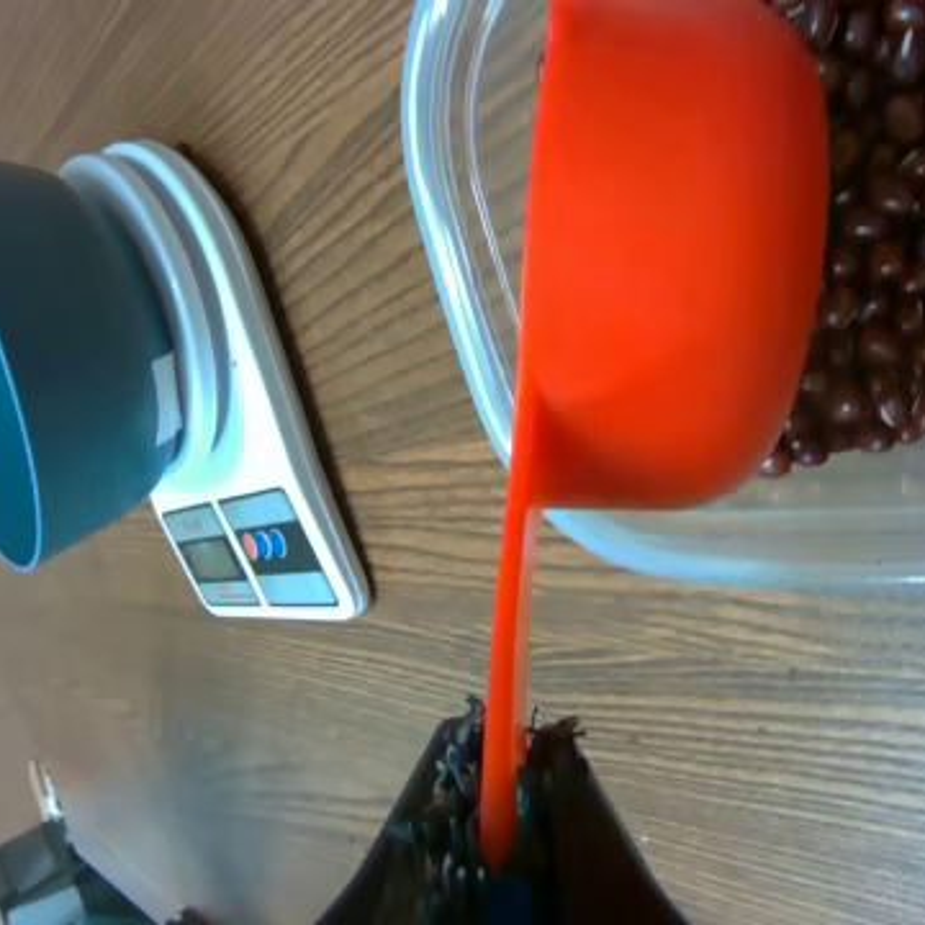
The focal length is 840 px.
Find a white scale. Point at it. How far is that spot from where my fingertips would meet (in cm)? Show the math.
Where the fingertips would meet: at (523, 764), depth ≈ 9.5 cm
White scale: at (242, 502), depth ≈ 36.4 cm
Ahead = object depth − fingertip depth = 36.4 − 9.5 = 26.9 cm
Right of the fingertips ≈ -12.3 cm
Down from the fingertips ≈ -1.6 cm
Total distance = √(ahead² + right² + down²) = √(26.9² + (-12.3)² + (-1.6)²) = 29.6 cm
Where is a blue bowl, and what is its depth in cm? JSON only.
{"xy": [21, 296], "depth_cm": 27.0}
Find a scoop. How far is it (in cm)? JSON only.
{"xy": [677, 193], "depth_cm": 9.1}
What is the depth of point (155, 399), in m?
0.315
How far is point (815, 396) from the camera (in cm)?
14.5
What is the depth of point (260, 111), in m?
0.311
